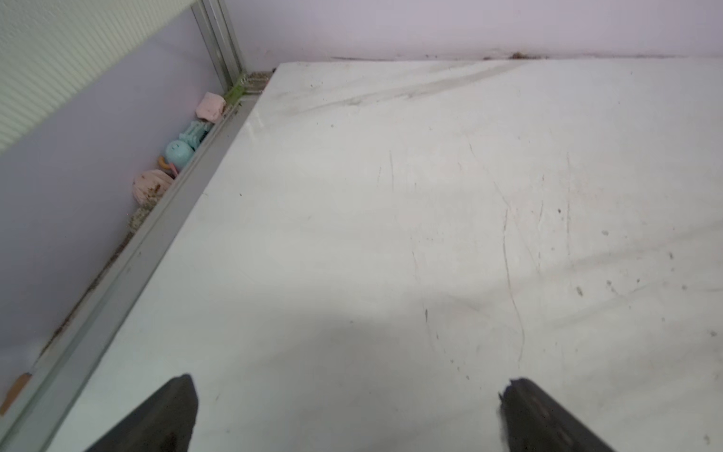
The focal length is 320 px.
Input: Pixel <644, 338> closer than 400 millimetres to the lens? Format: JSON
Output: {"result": true}
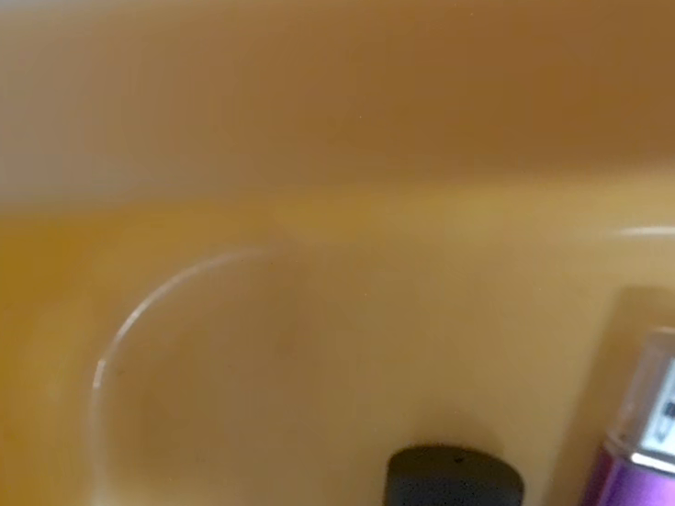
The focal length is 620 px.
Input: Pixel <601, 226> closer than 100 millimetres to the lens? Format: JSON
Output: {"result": true}
